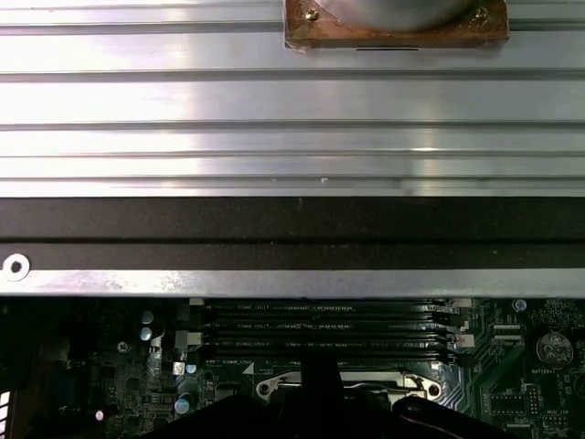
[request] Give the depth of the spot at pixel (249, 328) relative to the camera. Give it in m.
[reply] 0.207 meters
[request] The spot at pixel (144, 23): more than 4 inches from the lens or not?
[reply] yes
